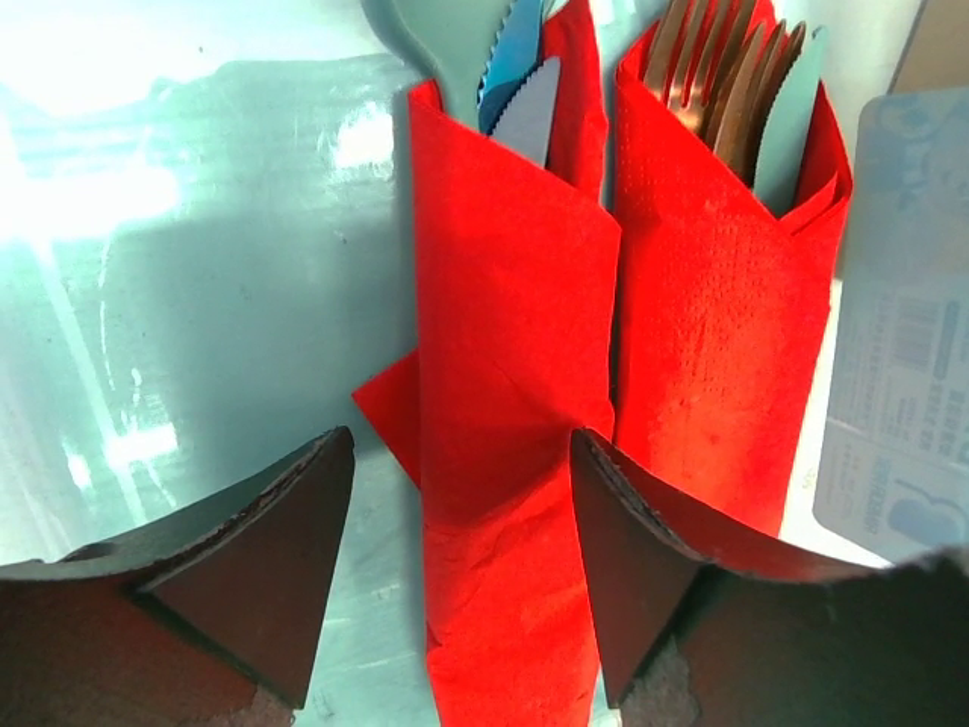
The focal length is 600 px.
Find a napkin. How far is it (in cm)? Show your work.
Position in the image: (724, 283)
Edges: (620, 279), (831, 282)
Apparent span = sqrt((831 - 620)^2 + (282 - 279)^2) = 211 px
Real span: about 5.1 cm
Depth = focal length * real span / apparent span = 600 * 5.1 / 211 = 14.5 cm
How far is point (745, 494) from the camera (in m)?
0.167
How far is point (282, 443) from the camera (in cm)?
14.9
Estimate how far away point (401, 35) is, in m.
0.121
